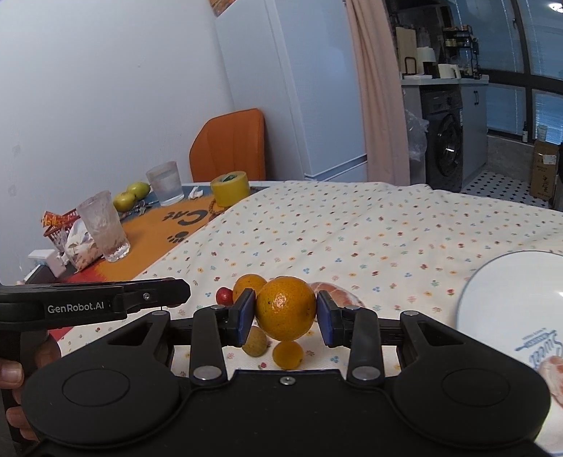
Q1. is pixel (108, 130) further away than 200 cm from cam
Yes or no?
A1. no

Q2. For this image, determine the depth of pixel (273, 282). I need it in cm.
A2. 14.0 cm

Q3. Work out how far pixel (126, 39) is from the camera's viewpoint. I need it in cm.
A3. 88.7 cm

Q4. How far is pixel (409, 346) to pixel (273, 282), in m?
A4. 0.081 m

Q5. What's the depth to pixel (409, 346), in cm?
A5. 7.2 cm

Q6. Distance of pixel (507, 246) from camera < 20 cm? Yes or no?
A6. no

